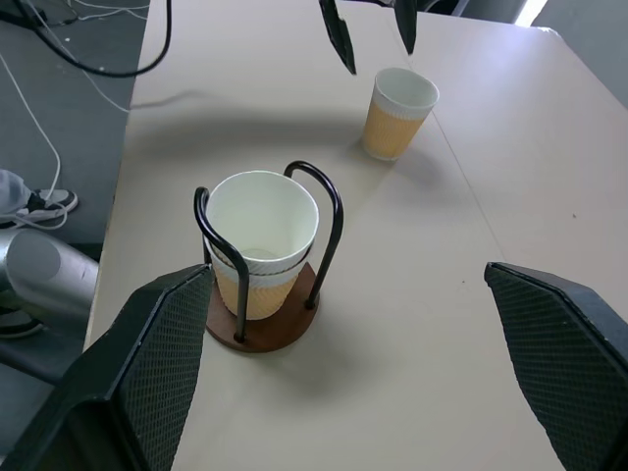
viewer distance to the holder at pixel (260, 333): 30.3 cm
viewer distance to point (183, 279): 8.5 cm
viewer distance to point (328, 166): 44.1 cm
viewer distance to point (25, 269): 40.5 cm
